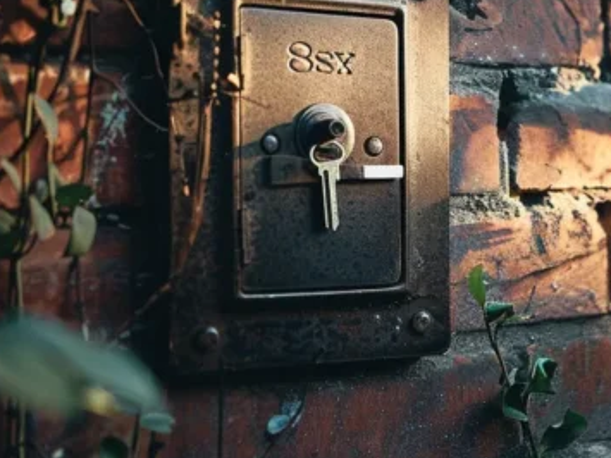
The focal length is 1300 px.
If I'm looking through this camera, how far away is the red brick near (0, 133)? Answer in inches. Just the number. 28.9
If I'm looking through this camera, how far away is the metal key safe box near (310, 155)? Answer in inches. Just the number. 31.3
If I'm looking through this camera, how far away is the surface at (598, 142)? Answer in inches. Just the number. 37.5
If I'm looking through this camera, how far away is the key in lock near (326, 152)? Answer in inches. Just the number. 31.6
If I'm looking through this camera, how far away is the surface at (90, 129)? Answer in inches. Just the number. 30.0
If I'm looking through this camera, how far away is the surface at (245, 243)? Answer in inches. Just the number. 31.0
